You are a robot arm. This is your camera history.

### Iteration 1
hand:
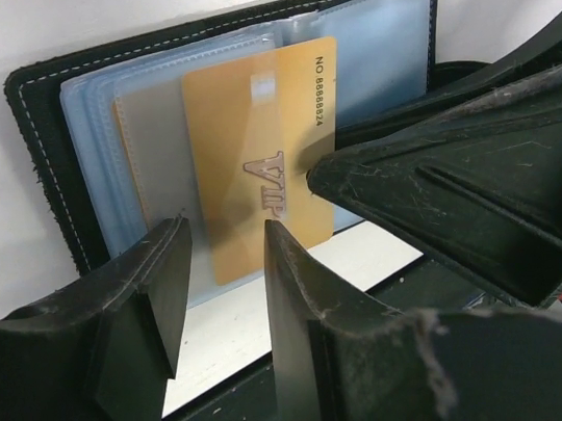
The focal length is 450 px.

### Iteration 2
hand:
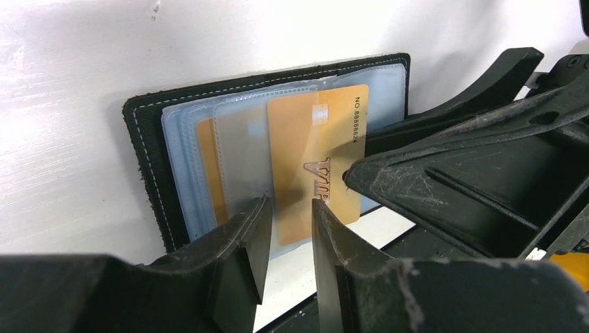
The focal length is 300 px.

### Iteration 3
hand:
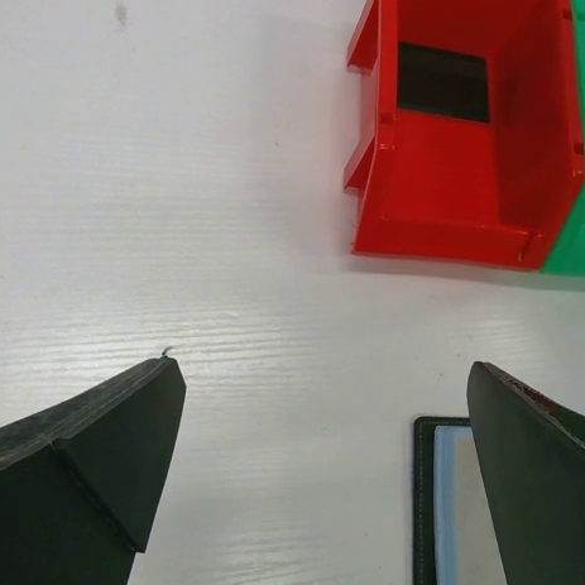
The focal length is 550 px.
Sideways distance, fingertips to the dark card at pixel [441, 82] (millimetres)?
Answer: right: 72
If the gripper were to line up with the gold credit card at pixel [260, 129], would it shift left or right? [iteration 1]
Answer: right
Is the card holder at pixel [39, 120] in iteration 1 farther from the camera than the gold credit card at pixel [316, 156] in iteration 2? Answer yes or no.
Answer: No
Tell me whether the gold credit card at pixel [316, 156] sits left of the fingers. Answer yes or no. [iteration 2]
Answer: No
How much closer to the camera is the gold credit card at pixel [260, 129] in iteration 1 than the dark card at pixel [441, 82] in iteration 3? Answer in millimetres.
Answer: 229
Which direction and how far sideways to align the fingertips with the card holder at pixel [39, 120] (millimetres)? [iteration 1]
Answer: left: 49
